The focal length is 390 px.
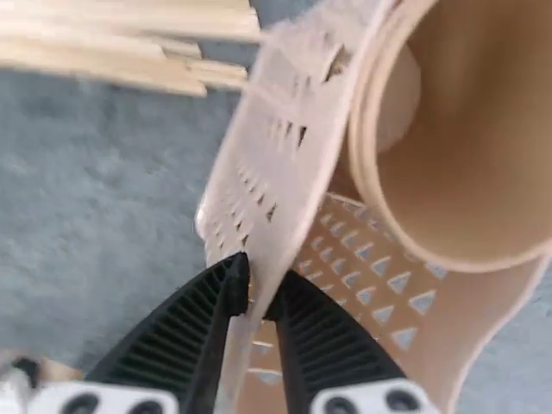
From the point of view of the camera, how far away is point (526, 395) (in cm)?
34.2

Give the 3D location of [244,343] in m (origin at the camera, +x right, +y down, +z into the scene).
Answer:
(-0.009, 0.045, 0.126)

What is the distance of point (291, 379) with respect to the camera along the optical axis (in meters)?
0.087

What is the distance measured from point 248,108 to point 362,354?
0.561 feet

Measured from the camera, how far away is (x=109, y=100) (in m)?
0.229

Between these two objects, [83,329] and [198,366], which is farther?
[83,329]

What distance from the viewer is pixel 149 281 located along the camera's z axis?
263 millimetres

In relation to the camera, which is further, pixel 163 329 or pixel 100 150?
pixel 100 150

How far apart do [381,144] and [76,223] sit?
7.82 inches

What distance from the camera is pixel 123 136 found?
236 mm

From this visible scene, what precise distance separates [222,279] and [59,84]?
0.172 m

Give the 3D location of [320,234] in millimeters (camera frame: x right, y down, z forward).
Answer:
(30, 19, 241)

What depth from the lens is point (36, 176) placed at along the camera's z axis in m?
0.235

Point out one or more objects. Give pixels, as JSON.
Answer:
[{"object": "basket", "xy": [285, 147]}]

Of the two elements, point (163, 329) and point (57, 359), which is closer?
point (163, 329)

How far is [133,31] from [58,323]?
193 millimetres

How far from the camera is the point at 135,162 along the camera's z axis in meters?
0.240

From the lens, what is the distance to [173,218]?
0.253 metres
